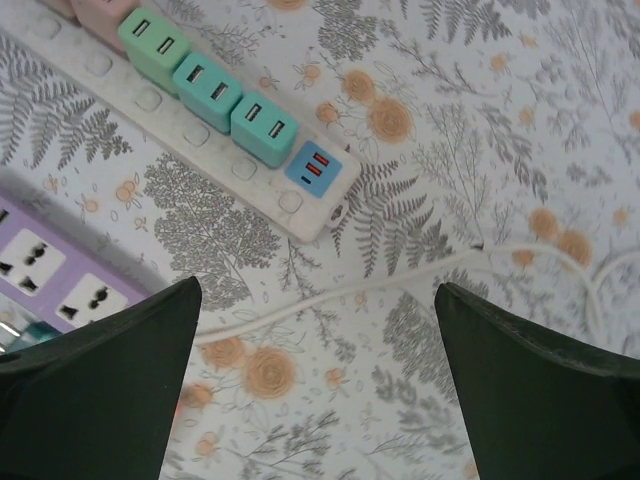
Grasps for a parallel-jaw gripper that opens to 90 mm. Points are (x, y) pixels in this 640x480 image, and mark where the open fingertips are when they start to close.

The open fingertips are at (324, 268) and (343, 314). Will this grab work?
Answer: No

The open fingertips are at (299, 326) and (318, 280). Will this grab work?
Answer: Yes

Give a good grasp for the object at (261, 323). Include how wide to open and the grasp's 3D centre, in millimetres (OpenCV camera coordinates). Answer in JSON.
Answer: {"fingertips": [[263, 300], [275, 336]], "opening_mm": 30, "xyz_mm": [-41, 63, 310]}

